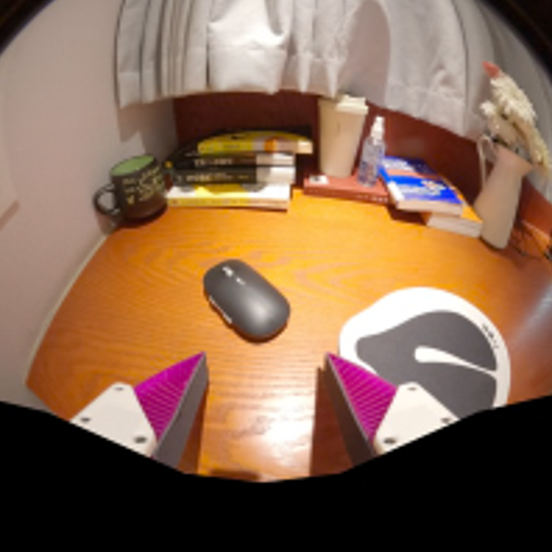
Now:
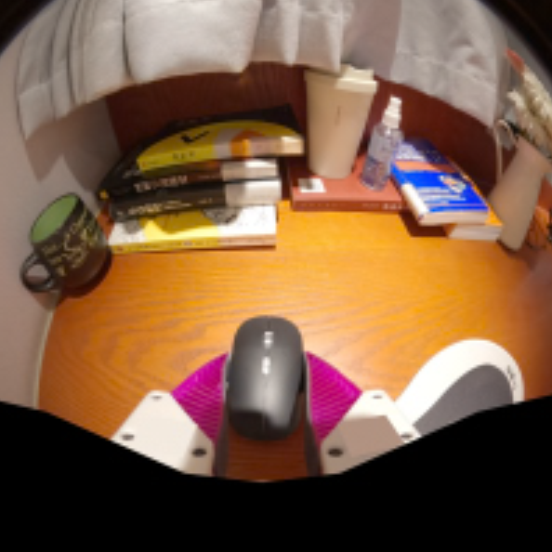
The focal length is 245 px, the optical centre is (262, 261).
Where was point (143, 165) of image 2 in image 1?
[201, 150]
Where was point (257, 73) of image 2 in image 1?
[288, 99]
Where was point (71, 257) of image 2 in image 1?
[142, 191]
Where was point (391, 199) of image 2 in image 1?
[379, 193]
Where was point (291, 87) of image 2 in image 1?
[310, 112]
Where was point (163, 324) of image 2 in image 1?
[199, 244]
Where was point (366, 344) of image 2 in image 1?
[343, 270]
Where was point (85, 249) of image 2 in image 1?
[152, 189]
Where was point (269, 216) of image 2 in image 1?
[284, 190]
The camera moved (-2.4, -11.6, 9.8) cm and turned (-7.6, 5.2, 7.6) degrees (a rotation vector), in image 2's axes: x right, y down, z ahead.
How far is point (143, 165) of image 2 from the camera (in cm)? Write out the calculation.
Match in image 1: (201, 150)
Lens distortion: too large to triangulate
Depth by eye ≈ 26.7 cm
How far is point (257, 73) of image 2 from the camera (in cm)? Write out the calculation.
Match in image 1: (288, 99)
Lens distortion: too large to triangulate
Depth by eye ≈ 29.8 cm
